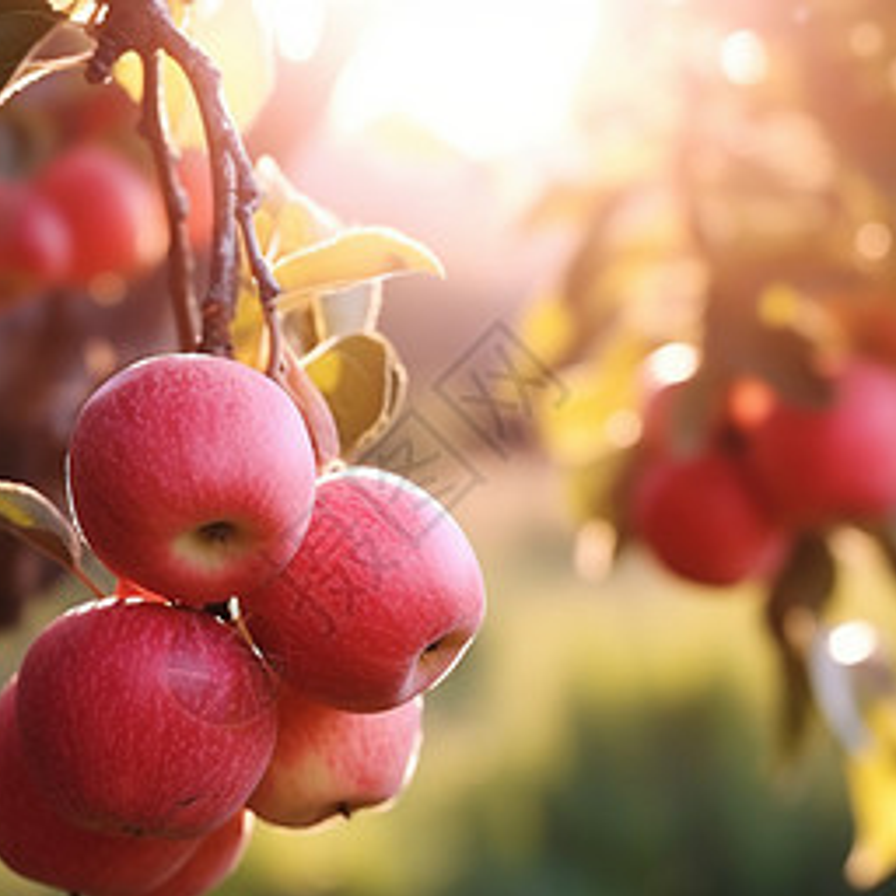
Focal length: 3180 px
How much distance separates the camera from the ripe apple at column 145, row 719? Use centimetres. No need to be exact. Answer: 86 cm
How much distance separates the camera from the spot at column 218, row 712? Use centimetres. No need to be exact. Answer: 86 cm
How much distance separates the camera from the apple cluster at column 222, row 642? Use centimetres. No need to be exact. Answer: 87 cm
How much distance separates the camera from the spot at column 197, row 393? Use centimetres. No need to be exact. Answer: 84 cm
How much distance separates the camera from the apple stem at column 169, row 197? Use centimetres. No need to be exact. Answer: 87 cm
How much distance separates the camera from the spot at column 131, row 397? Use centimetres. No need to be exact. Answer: 85 cm
